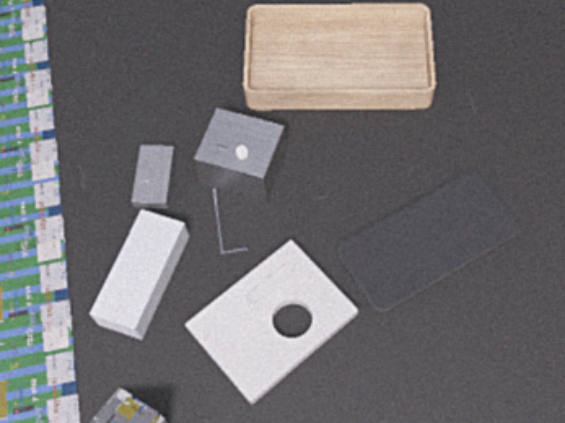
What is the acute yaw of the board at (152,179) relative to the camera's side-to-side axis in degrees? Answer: 87°.
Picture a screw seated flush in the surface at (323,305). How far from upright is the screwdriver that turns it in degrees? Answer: 0°.
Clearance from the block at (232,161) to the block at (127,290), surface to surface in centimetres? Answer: 5.5 centimeters.
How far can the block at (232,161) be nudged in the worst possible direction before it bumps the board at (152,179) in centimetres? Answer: 2.9 centimeters.
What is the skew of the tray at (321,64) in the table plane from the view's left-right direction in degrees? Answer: 1°.
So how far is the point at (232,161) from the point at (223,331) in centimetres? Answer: 15.2 centimeters.
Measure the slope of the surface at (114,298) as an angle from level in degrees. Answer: 0°.
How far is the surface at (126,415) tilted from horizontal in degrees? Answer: 44°.
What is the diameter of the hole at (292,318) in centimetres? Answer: 3.6 centimeters.
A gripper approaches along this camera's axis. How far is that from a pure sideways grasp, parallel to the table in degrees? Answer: 63°.
